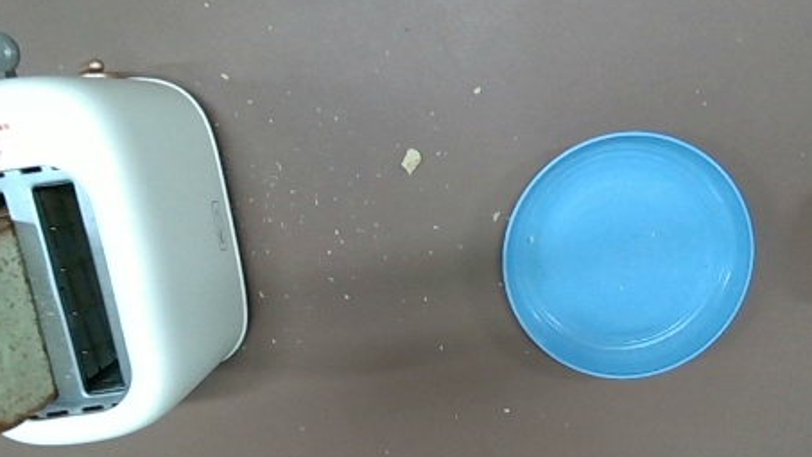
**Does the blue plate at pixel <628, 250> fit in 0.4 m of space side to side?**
yes

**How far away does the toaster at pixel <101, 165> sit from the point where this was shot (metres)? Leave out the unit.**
0.393

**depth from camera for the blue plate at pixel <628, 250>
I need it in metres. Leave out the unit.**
0.563

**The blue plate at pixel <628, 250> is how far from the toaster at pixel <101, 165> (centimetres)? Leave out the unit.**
38.2

